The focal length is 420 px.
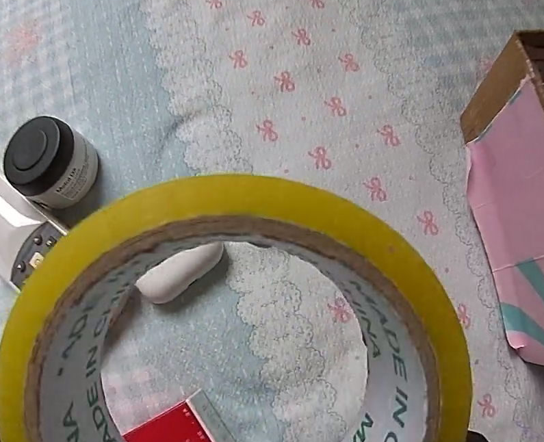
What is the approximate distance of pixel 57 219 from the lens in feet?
0.819

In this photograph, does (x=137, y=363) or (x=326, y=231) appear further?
(x=137, y=363)

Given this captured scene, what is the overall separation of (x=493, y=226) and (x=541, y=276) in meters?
0.047

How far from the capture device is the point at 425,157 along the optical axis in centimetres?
25.5

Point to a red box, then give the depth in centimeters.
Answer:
(178, 440), 19.1 centimeters

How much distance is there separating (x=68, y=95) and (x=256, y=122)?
146 millimetres

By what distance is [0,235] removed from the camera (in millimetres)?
243

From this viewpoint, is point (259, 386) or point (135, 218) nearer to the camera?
point (135, 218)

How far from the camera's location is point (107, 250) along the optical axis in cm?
6.8

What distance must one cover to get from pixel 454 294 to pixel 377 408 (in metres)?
0.163

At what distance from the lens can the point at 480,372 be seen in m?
0.225

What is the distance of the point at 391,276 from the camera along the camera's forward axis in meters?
0.072

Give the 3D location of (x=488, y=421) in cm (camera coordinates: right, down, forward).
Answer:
(13.9, 11.9, 21.6)

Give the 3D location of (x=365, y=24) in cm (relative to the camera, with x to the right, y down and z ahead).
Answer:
(7.0, -14.5, 27.9)

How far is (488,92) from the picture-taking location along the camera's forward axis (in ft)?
0.676

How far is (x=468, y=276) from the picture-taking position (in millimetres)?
239

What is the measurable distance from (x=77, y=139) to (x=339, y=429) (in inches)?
9.42

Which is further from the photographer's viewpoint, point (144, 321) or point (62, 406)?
point (144, 321)
